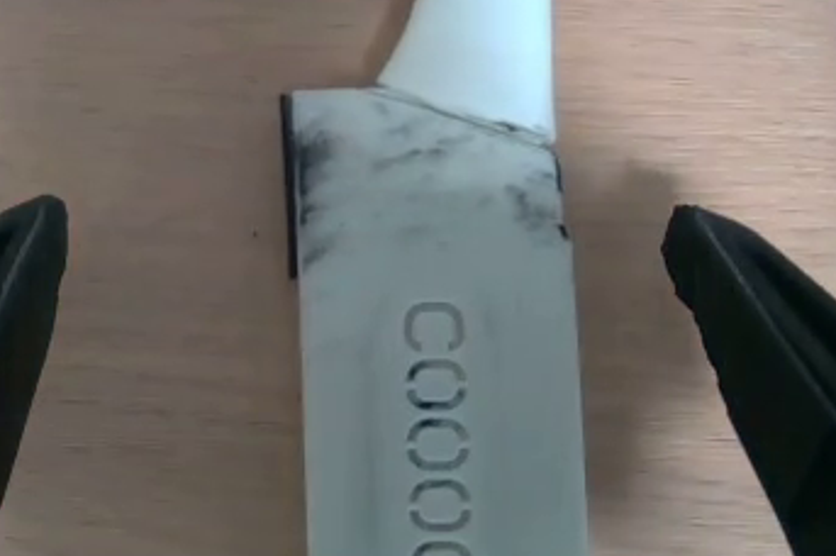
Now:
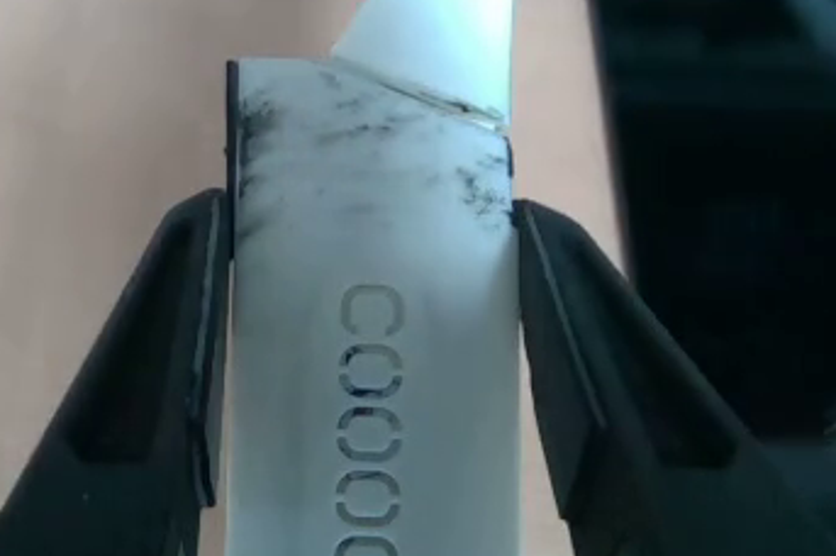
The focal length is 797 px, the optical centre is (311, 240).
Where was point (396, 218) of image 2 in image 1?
moved
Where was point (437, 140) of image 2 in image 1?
moved
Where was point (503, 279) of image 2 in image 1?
moved
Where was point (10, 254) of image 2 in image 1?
out of view
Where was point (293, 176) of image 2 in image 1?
moved
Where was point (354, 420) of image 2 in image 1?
moved
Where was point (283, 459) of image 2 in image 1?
moved
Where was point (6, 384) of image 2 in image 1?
out of view
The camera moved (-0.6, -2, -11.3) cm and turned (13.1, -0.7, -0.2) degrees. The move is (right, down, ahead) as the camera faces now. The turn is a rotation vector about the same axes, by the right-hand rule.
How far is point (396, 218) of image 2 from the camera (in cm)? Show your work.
Match in image 1: it moved, so can't triangulate
Depth ≈ 12.5 cm
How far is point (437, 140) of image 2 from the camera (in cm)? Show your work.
Match in image 1: it moved, so can't triangulate
Depth ≈ 12.8 cm
